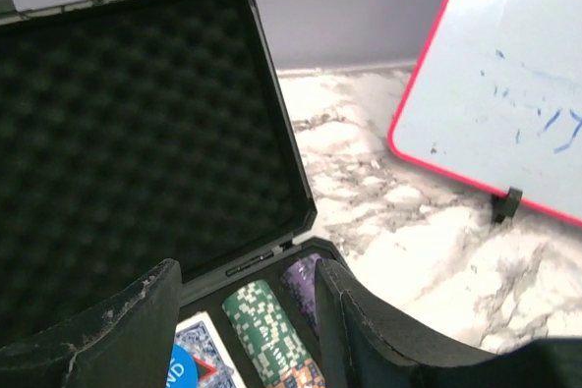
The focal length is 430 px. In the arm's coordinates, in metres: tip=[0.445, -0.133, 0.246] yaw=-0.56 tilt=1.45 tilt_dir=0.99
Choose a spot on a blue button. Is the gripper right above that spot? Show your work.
Blue button: pixel (181, 382)
Spot straight below the gripper: (222, 375)
Gap right in the picture ≈ -0.026 m
Gap up in the picture ≈ -0.007 m
Picture right, in the arm's axes = (cos(yaw), sin(yaw)) = (cos(-0.56), sin(-0.56)) = (0.847, -0.531)
Picture up, in the arm's axes = (-sin(yaw), cos(yaw)) = (0.531, 0.847)
Move = gap right * picture right + gap up * picture up = -0.026 * (0.847, -0.531) + (-0.007) * (0.531, 0.847) = (-0.026, 0.008) m
Goal = tip + move = (0.445, -0.133) + (-0.026, 0.008) = (0.419, -0.125) m
Length of the move = sqrt((-0.026)^2 + 0.008^2) = 0.027 m
Lined up (within 0.02 m)? 0.027 >= 0.02, so no
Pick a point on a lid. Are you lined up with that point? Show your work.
Lid: pixel (77, 151)
Spot straight below the gripper: (222, 375)
Gap right in the picture ≈ -0.112 m
Gap up in the picture ≈ 0.136 m
Picture right, in the arm's axes = (cos(yaw), sin(yaw)) = (cos(-0.56), sin(-0.56)) = (0.847, -0.531)
Picture up, in the arm's axes = (-sin(yaw), cos(yaw)) = (0.531, 0.847)
Move = gap right * picture right + gap up * picture up = -0.112 * (0.847, -0.531) + 0.136 * (0.531, 0.847) = (-0.023, 0.175) m
Goal = tip + move = (0.445, -0.133) + (-0.023, 0.175) = (0.422, 0.042) m
Length of the move = sqrt((-0.023)^2 + 0.175^2) = 0.177 m
Lined up (within 0.02 m)? 0.177 >= 0.02, so no
